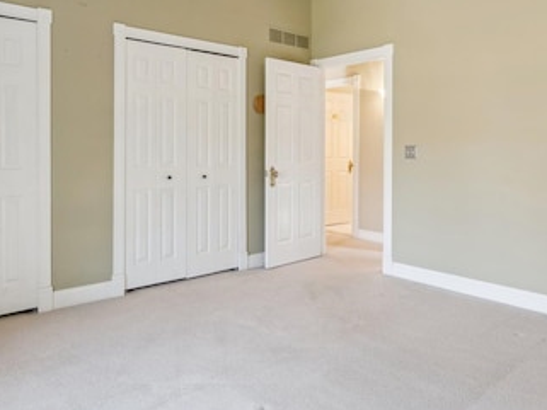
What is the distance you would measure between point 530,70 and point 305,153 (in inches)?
85.9

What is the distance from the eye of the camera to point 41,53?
3.18 m

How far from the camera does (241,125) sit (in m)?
4.52

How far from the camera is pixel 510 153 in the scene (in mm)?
3805

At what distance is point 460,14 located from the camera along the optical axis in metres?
3.92

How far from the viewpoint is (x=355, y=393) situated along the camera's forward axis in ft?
8.10

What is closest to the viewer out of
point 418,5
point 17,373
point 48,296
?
point 17,373

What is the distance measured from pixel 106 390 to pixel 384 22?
12.8 ft

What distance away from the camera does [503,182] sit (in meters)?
3.87

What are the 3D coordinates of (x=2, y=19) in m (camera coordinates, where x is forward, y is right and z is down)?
(3.00, -1.92, -1.31)

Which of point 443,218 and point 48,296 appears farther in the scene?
point 443,218

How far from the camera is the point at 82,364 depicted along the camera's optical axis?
8.68 feet

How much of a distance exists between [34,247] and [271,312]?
182 centimetres

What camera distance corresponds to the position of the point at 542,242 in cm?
372

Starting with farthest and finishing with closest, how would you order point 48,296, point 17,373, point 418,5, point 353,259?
point 353,259, point 418,5, point 48,296, point 17,373

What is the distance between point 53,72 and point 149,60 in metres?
0.82

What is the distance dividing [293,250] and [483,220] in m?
1.82

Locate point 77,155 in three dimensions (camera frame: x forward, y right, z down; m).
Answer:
(3.46, -1.53, -0.39)

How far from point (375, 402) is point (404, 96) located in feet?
9.43

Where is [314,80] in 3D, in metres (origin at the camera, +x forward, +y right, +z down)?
(4.98, 0.43, -1.38)

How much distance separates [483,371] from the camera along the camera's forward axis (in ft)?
9.12

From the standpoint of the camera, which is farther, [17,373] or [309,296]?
[309,296]

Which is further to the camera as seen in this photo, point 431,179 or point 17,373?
point 431,179
